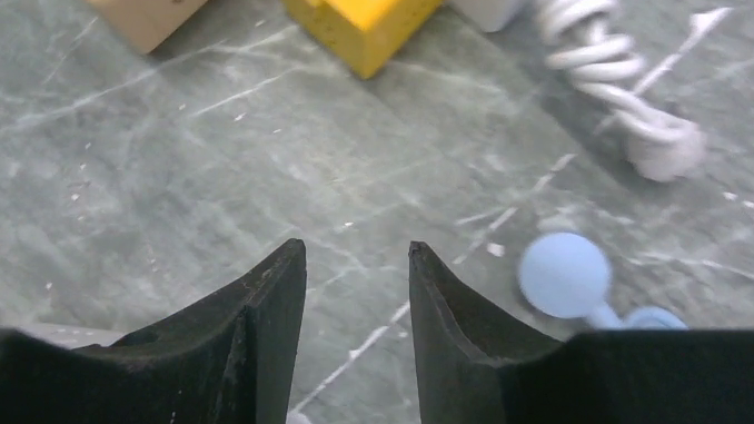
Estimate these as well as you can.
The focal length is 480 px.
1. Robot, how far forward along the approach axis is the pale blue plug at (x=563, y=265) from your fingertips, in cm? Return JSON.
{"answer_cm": 2.4}
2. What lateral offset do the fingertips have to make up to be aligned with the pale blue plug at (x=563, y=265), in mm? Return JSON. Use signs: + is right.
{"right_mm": 85}
